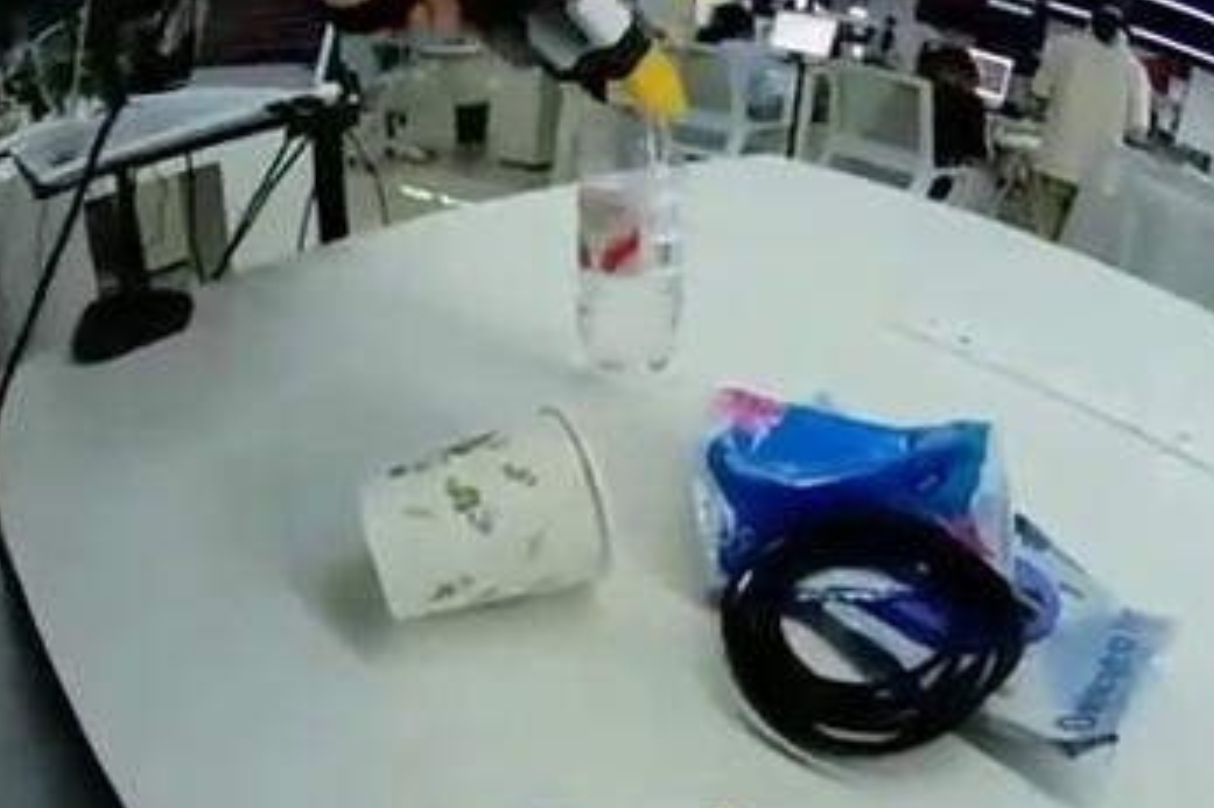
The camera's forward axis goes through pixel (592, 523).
Where in 3D space is the bottle, relative to the camera? Use the camera axes x right, y down, z forward and give the answer in cm. 0.3, -15.3, 35.9
Could you estimate the x, y, z coordinates of the paper cup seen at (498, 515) relative to the camera? I'd like them in cm, and the axes are x right, y down, z forward. -4.3, 0.7, 24.8
Using the camera axes x right, y down, z forward, what are the x, y, z coordinates of the blue plastic packet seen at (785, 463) in cm? 6.6, -1.3, 30.2
